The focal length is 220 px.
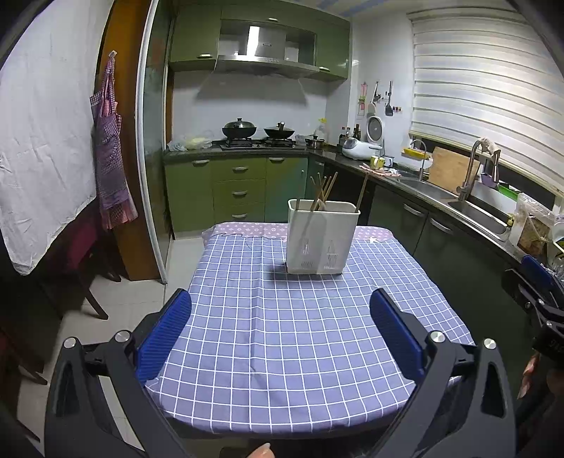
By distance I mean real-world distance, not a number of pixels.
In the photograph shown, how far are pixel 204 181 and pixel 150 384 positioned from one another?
5.585 feet

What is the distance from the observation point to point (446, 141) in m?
1.146

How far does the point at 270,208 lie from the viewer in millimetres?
2084

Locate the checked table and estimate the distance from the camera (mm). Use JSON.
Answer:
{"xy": [282, 338], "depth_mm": 335}

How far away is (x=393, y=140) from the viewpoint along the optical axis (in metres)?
1.583

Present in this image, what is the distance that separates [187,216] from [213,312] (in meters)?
1.649

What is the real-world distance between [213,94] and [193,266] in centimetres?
168.6

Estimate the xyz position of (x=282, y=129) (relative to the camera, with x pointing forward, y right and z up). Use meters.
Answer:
(1.840, 0.023, 0.926)

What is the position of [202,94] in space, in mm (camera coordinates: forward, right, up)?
(1788, -784, 1389)

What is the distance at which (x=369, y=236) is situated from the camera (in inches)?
26.60

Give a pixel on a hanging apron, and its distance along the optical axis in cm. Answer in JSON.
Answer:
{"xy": [111, 166], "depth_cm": 87.8}

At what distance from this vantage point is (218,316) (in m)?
0.367

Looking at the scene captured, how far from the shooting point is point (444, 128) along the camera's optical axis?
3.736 ft

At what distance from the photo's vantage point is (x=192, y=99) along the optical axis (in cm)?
178.4

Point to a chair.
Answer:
(81, 254)

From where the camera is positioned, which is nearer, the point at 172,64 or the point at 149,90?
the point at 149,90

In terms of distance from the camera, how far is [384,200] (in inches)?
44.90

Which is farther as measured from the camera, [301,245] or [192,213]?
[192,213]

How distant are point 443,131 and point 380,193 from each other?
834 millimetres

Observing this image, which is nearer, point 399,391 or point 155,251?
point 399,391

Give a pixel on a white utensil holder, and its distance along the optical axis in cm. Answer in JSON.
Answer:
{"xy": [322, 241], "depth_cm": 44.9}
